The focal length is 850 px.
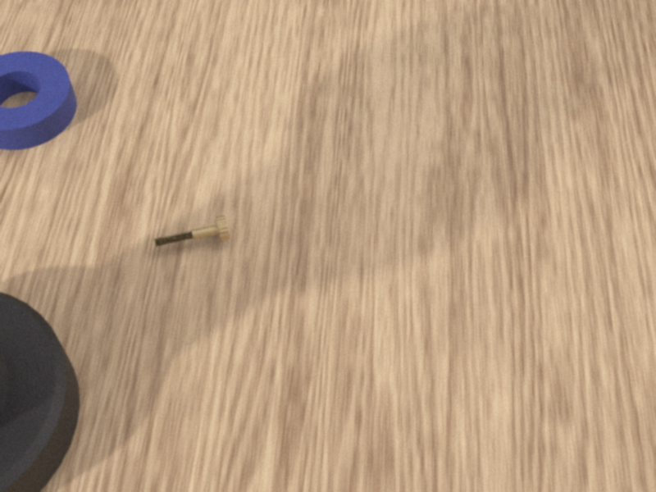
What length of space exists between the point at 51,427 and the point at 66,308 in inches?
3.53

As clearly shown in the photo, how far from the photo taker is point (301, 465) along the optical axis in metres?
0.42

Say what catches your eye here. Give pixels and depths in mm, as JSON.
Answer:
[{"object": "bolt", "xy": [198, 234], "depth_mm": 490}]

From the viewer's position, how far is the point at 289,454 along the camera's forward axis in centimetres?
42.6

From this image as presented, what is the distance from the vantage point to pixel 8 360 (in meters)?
0.42

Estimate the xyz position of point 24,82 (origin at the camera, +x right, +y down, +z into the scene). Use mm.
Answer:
(-198, -107, 557)

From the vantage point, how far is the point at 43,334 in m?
0.42

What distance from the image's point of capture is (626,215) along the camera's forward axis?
0.51m

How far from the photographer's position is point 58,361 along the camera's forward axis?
1.371ft

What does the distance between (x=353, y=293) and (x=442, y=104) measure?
0.16 meters

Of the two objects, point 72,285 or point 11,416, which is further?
point 72,285

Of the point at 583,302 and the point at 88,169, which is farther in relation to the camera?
the point at 88,169

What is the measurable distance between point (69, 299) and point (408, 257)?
0.632ft

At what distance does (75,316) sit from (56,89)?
0.516 feet

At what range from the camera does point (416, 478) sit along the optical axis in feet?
1.38

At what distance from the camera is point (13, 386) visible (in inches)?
16.10

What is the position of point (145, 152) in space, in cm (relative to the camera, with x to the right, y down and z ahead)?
(-11.4, -5.8, 53.6)

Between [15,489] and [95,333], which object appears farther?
[95,333]
